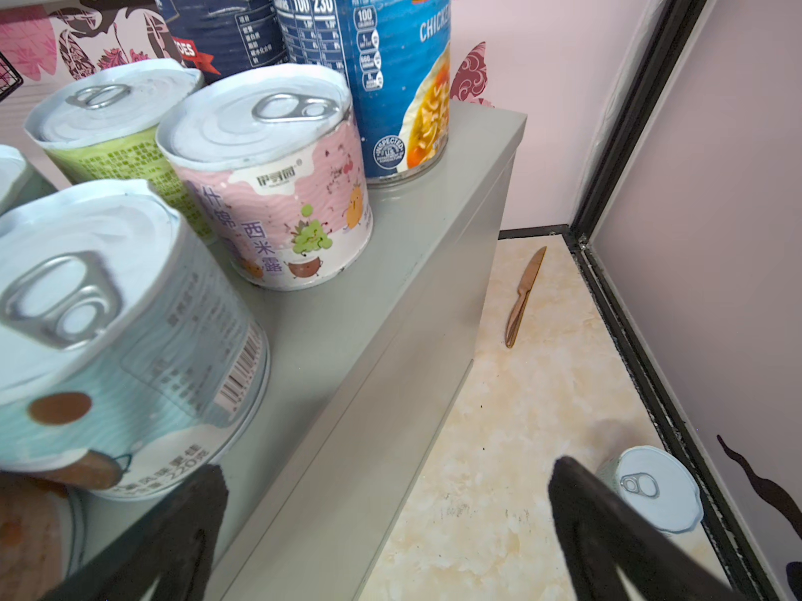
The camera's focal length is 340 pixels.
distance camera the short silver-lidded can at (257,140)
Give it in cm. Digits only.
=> 12.0
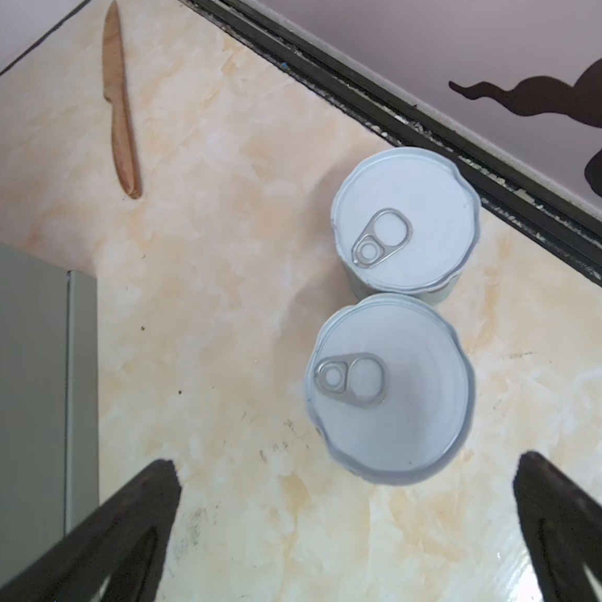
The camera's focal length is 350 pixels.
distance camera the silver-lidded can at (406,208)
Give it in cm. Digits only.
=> 17.8
